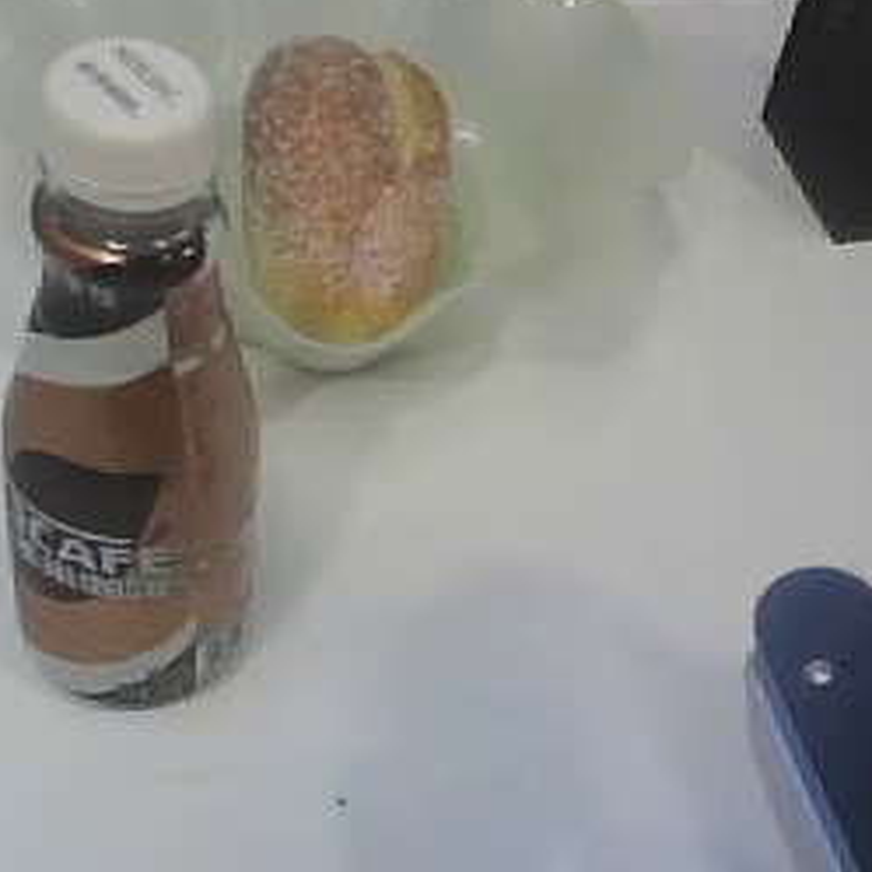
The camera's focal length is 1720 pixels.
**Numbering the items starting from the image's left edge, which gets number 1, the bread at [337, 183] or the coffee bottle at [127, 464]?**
the coffee bottle

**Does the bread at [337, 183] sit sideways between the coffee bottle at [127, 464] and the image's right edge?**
yes

